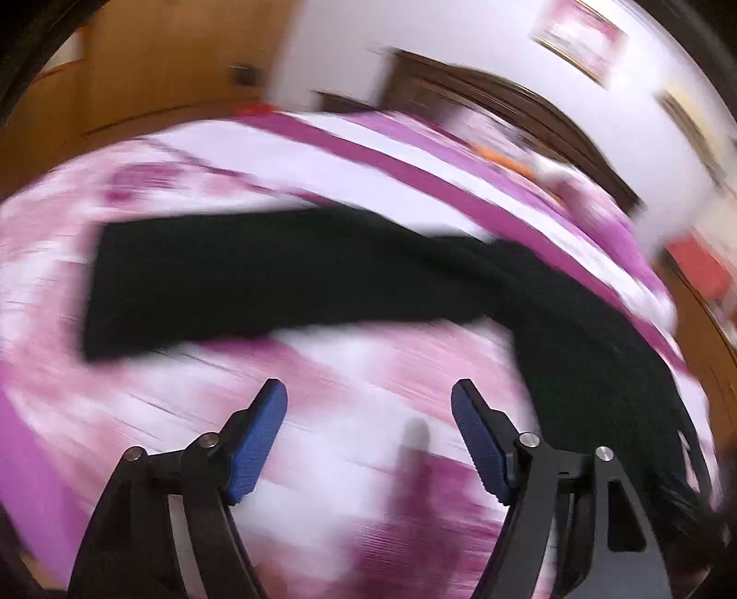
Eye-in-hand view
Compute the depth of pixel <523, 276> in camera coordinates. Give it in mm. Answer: 311 mm
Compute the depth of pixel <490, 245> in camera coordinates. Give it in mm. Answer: 339 mm
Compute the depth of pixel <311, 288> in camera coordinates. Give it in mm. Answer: 172 mm
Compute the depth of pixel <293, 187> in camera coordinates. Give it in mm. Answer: 268 mm
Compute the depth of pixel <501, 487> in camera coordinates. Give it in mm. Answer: 60 mm
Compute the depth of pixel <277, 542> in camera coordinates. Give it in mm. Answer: 76 mm
